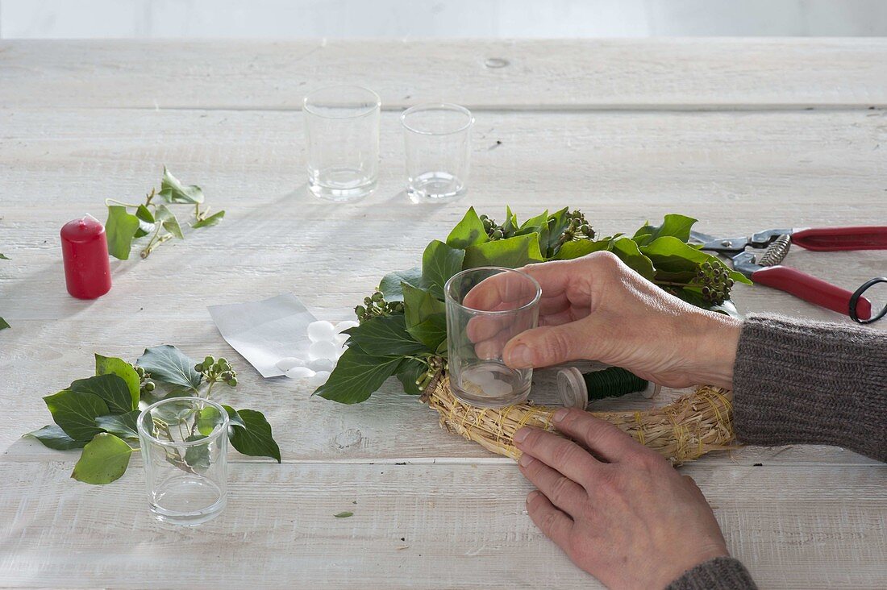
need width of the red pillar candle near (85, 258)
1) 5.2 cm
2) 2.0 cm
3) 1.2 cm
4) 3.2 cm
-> 4
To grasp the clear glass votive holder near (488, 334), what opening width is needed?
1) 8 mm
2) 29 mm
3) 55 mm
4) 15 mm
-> 3
